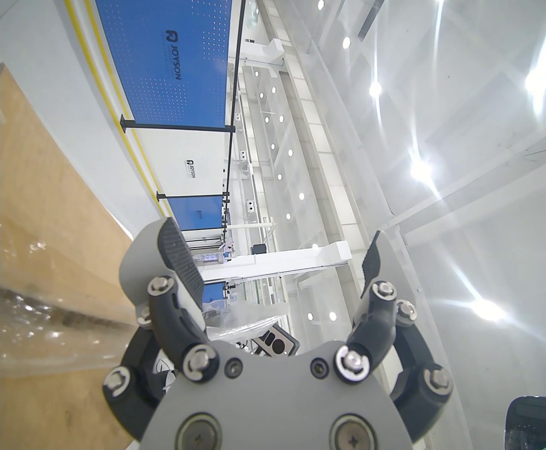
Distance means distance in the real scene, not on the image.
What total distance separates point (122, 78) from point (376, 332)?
2489mm

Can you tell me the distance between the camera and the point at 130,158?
2.26 meters

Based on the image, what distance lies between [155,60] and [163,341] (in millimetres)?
2299

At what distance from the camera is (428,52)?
10.790 feet

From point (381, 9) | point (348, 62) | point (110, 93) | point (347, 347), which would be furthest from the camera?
point (348, 62)

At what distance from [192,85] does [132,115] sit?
2.430ft

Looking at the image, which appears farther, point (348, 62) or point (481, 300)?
point (348, 62)

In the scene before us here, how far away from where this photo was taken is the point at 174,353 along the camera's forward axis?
65 millimetres

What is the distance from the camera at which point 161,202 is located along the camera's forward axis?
3.28 m

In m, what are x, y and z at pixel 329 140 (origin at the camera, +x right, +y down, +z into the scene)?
(1.494, -2.441, 5.855)

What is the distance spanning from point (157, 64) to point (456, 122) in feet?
13.88

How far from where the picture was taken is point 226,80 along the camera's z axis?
1.85 m

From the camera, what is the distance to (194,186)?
3.14 meters

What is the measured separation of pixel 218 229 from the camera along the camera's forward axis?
442.3cm

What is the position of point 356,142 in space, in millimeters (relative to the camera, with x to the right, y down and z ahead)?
(1966, -2063, 5035)

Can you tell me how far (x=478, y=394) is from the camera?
303.4cm

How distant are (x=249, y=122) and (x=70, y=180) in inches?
356.07

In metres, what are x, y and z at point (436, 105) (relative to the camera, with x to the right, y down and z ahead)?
(2.774, -2.106, 3.381)

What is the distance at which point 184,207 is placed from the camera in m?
3.56

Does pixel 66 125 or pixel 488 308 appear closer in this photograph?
pixel 66 125

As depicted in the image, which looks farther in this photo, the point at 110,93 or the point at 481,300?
the point at 481,300

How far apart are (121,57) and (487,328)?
5.73m

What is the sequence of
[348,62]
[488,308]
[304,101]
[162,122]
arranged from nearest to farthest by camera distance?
[162,122] → [488,308] → [348,62] → [304,101]
